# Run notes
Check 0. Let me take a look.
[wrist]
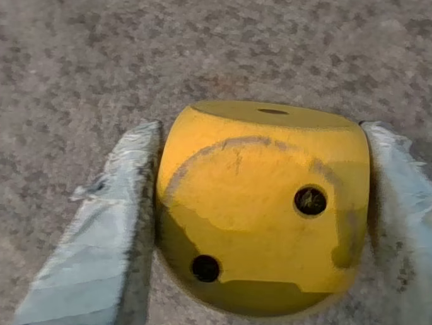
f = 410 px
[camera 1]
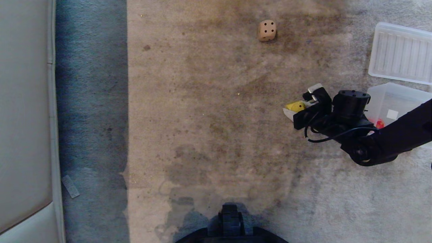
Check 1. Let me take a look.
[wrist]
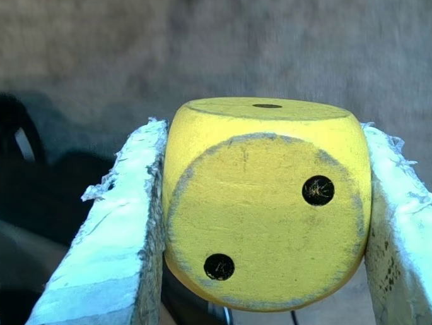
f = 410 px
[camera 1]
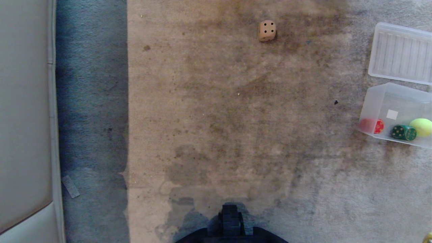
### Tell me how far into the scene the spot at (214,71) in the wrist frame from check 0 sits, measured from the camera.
Roughly 13.5 cm.

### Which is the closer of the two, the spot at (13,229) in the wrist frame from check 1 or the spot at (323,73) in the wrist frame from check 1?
The spot at (13,229) in the wrist frame from check 1.

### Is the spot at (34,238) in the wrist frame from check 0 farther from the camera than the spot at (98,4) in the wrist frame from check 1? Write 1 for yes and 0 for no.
0

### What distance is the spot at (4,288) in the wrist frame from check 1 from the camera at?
Roughly 37.0 cm.

